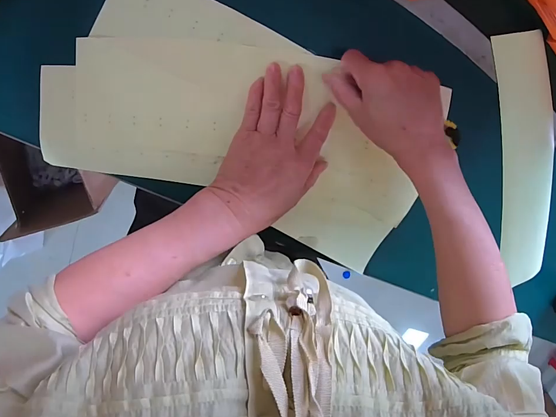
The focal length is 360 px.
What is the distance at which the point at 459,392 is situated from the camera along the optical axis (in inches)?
6.29

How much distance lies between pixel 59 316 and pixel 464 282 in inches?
12.90

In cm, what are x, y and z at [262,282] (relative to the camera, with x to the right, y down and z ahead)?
(-1.0, 4.9, 23.6)

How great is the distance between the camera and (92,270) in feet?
0.861

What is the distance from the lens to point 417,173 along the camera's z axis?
28.7 cm

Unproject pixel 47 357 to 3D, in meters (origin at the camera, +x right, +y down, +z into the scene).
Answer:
(-0.144, 0.094, 0.178)

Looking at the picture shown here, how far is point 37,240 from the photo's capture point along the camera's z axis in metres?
1.144

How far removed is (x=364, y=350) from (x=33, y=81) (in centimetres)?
38.8

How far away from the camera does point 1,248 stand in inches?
34.79

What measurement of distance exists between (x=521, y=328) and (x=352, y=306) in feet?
0.572

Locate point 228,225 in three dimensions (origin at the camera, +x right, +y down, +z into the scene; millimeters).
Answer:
(-42, 14, 303)

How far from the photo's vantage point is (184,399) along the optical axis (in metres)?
0.150

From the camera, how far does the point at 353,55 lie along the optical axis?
1.005 ft

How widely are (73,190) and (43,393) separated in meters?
0.906

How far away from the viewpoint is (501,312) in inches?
10.54

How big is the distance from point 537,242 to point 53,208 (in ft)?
3.630

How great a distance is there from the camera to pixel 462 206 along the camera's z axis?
27.6 centimetres
